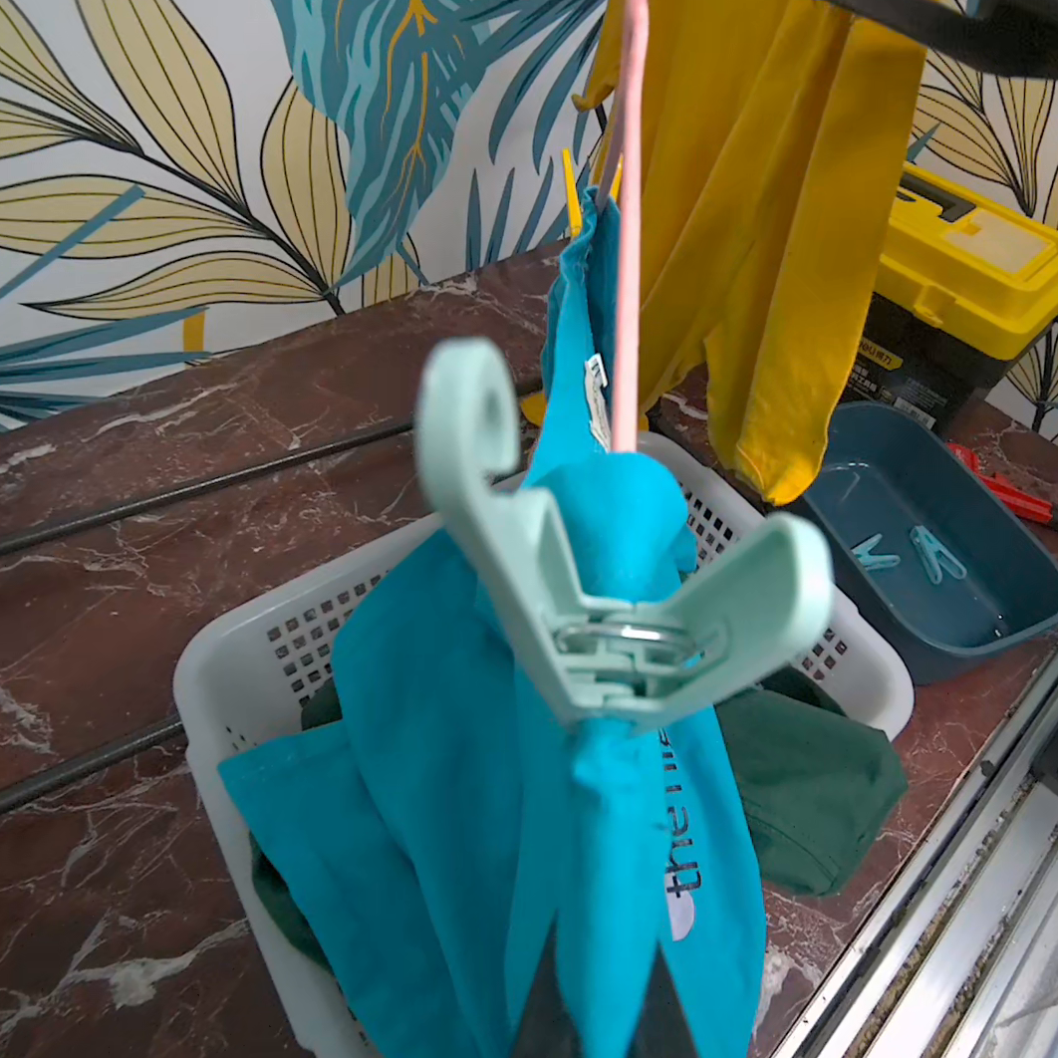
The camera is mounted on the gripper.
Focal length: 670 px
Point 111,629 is 0 mm above the tabletop.
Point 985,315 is 155 mm above the tabletop.
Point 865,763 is 132 mm above the tabletop.
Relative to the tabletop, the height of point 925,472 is 35 mm.
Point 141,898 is 0 mm above the tabletop.
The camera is 430 mm above the tabletop.
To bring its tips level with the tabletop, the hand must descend 325 mm.
